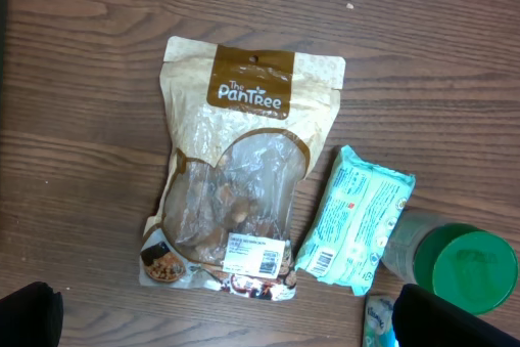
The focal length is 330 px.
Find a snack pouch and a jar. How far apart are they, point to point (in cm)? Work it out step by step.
Snack pouch: pixel (252, 100), depth ≈ 27.8 cm
Jar: pixel (445, 256), depth ≈ 24.2 cm
Gap across the image ≈ 18.5 cm
Depth gap = 27.8 − 24.2 = 3.6 cm
Distance = √(gap across the image² + depth gap²) = √(18.5² + 3.6²) = 18.8 cm
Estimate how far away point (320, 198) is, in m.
0.318
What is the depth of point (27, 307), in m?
0.081
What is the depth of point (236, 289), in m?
0.302
